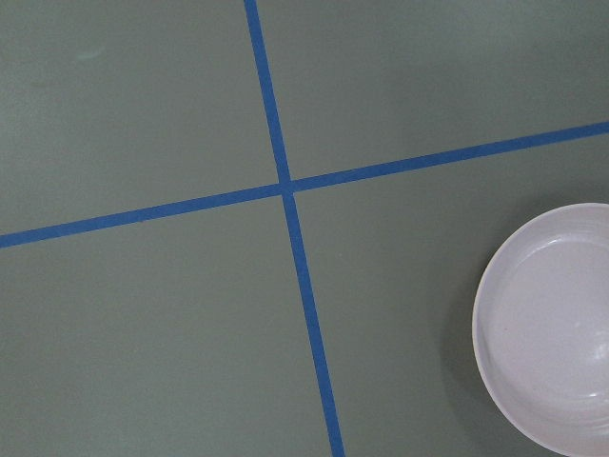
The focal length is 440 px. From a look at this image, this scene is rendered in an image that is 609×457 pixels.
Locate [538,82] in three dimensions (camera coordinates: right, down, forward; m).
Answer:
(0.203, -0.129, 0.384)

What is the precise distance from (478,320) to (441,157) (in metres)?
0.138

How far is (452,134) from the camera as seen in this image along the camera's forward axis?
14.90 inches

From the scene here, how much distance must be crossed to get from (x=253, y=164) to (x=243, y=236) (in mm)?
61

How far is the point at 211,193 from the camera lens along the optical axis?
0.368 m

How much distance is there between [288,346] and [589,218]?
0.871 feet

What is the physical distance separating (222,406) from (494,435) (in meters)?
0.225

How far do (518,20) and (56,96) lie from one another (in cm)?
40.3

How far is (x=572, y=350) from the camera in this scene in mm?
362

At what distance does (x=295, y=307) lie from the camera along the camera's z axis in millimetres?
365

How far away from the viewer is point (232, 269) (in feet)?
1.197

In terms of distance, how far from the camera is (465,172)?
1.235 ft

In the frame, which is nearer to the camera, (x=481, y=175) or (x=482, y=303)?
(x=482, y=303)

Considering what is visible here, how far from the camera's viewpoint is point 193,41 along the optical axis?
1.234 feet

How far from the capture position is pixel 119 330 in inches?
14.13

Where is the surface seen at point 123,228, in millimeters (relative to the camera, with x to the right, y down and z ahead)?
(-150, -1, 364)

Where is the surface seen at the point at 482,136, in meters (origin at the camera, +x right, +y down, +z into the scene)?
(0.153, -0.081, 0.379)

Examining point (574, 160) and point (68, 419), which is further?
point (574, 160)

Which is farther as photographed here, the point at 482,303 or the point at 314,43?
the point at 314,43

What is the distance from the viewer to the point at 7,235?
0.361 m

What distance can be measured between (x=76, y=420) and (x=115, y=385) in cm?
4.1
